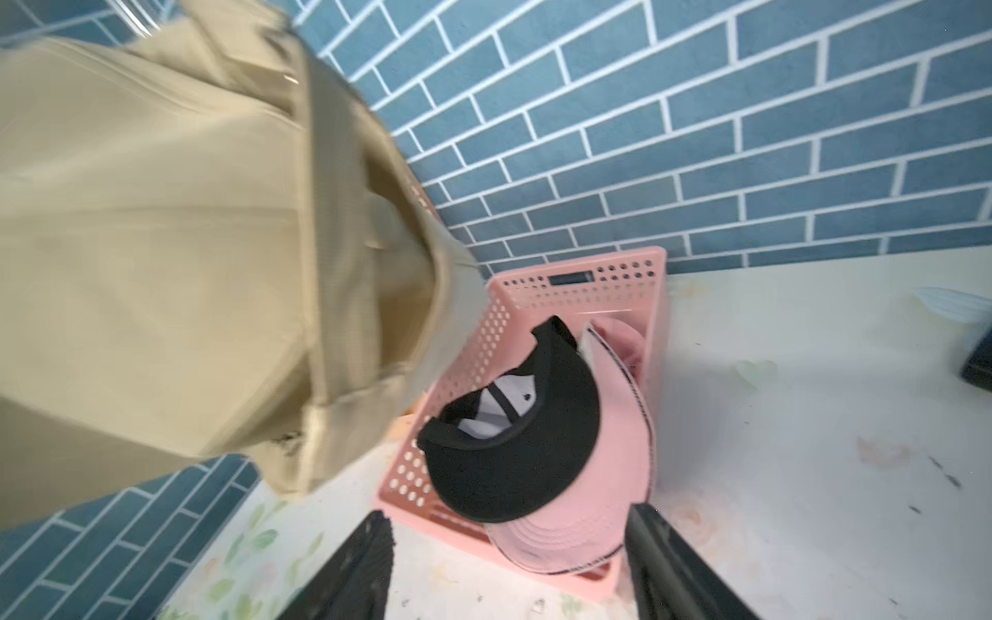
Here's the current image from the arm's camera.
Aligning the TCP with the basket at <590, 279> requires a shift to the right.
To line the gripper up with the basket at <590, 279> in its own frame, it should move 4.8 inches to the right and 3.2 inches down.
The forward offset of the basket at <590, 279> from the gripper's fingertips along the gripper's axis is 15.7 inches.
